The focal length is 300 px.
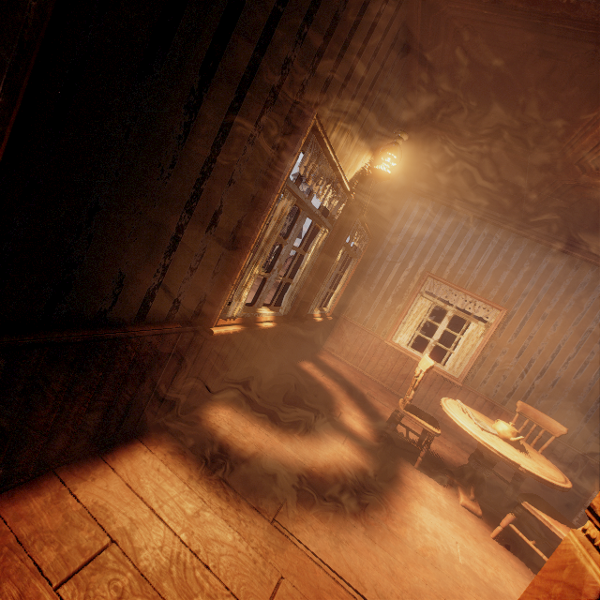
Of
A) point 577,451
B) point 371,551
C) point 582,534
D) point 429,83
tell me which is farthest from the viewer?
point 577,451

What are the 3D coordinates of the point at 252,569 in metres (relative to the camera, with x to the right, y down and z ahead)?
(-0.25, 1.45, 1.61)

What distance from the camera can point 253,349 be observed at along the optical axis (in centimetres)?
318

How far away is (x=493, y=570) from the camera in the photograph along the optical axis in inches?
101

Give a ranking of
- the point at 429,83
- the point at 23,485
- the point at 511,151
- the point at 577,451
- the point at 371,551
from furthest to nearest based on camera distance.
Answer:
the point at 577,451 > the point at 511,151 > the point at 429,83 > the point at 371,551 > the point at 23,485

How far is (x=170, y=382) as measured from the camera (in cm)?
213

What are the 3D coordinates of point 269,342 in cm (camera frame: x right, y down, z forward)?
(-36, 50, 350)

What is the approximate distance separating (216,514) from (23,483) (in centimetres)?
99

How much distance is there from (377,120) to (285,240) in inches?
63.3

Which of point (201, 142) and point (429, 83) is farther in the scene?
point (429, 83)

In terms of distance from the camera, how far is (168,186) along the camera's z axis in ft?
4.51

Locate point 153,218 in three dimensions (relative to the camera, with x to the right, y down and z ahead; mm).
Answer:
(-682, -377, 1395)

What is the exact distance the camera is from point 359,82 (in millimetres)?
2381

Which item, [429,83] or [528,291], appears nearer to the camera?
[429,83]

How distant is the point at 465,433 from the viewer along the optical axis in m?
5.67

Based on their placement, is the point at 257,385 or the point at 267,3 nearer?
the point at 267,3

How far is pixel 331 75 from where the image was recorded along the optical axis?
2016 millimetres

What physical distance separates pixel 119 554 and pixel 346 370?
4852mm

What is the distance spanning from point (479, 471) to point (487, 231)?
4217mm

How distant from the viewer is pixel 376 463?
323cm

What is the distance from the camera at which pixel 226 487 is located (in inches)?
79.5

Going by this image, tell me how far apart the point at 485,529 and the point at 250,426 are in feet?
8.72

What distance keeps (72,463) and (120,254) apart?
1249 mm
